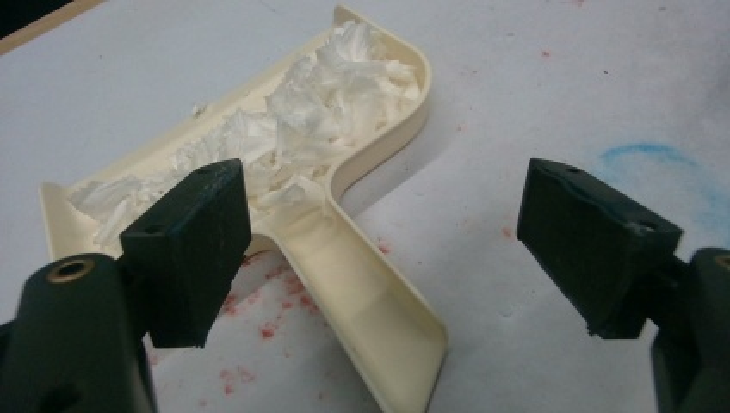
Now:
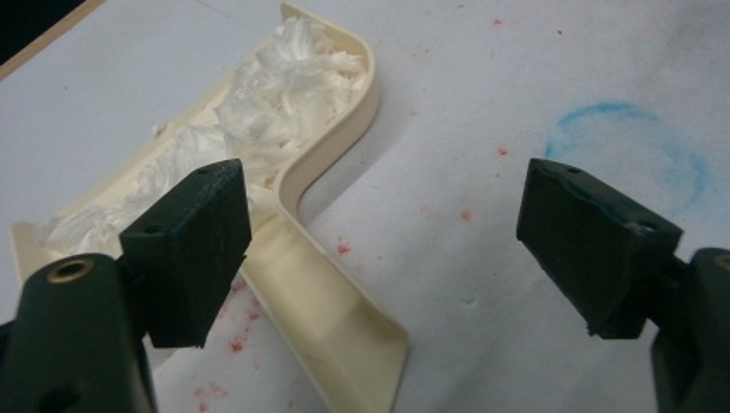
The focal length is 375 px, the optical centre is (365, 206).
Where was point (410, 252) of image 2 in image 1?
[450, 260]
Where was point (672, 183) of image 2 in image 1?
[709, 226]
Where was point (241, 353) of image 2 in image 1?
[272, 340]
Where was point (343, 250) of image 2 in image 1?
[383, 250]
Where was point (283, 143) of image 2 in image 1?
[332, 140]
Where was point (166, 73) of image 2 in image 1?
[207, 56]
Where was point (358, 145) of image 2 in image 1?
[403, 152]
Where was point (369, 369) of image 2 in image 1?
[404, 369]
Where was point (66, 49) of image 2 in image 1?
[103, 18]
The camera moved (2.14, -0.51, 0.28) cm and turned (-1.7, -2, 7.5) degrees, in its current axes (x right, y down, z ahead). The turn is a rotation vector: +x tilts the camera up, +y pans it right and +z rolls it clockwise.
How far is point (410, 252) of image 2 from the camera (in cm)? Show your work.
In image 1: (450, 260)
Lens distortion: small
Corrected for the turn = (450, 260) rotated by (1.7, 2, -7.5) degrees = (469, 237)
Shift in x = 469 - 410 = 59 px
Pixels from centre = 469 - 365 = 104 px
Depth = (focal length · move right - pixels from centre · move ahead) / shift = (375 · 2.14 - 104 · 0.28) / 59 = (802.5 - 29.12) / 59 = 773.38 / 59 = 13.1 cm
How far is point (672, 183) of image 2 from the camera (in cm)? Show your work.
In image 1: (709, 226)
Lens distortion: small
Corrected for the turn = (709, 226) rotated by (1.7, 2, -7.5) degrees = (733, 168)
Shift in x = 733 - 672 = 61 px
Pixels from centre = 733 - 365 = 368 px
Depth = (focal length · move right - pixels from centre · move ahead) / shift = (375 · 2.14 - 368 · 0.28) / 61 = (802.5 - 103.04) / 61 = 699.46 / 61 = 11.5 cm
